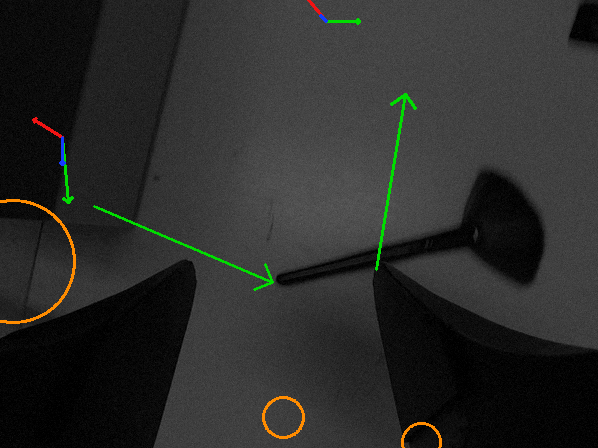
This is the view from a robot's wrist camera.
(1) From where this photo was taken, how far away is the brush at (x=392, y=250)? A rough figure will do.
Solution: Approximately 265 mm
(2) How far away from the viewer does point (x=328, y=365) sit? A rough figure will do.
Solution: Approximately 274 mm
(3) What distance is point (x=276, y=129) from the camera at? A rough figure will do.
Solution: Approximately 291 mm
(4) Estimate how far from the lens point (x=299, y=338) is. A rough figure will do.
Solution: Approximately 280 mm
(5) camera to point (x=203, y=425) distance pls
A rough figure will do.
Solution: Approximately 293 mm
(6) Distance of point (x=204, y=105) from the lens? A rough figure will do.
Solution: Approximately 305 mm
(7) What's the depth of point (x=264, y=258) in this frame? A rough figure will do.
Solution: Approximately 289 mm
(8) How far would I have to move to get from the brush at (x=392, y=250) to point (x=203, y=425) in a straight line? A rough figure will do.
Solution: Approximately 206 mm
